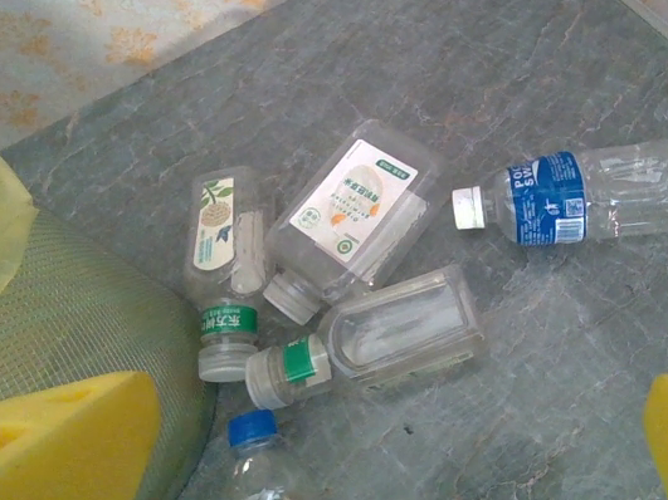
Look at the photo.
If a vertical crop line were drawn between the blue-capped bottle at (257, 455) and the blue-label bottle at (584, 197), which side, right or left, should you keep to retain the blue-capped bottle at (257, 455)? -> left
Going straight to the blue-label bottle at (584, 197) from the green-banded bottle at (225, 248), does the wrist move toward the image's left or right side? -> right
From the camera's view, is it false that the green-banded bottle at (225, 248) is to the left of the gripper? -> no
